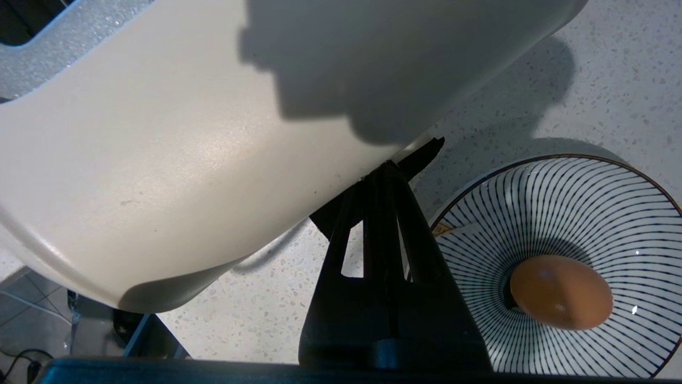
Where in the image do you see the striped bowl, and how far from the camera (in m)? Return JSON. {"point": [559, 213], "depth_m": 0.214}
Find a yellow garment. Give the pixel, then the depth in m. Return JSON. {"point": null, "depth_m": null}
